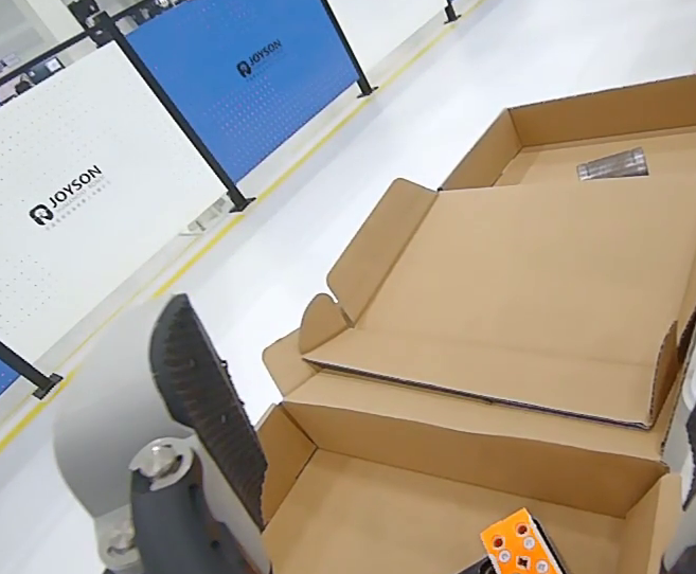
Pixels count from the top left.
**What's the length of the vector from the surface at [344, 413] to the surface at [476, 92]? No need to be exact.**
297 cm

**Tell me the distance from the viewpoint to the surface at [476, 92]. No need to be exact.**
298 cm

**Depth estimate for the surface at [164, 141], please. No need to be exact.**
305 cm

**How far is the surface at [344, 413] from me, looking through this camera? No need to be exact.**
40 cm

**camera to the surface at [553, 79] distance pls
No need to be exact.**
260 cm

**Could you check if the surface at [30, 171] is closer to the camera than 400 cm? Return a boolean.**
true

